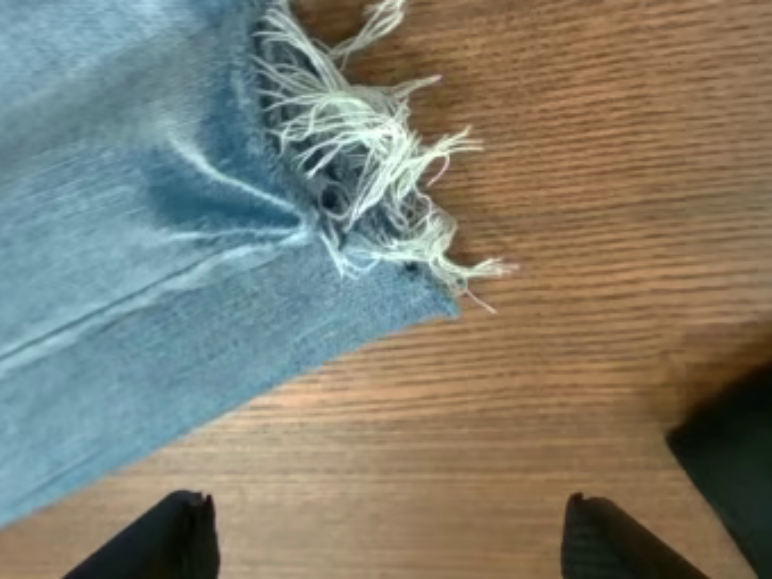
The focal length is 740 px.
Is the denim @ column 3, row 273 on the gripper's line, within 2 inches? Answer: Nope
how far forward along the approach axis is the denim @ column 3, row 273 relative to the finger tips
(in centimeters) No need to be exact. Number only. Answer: 11
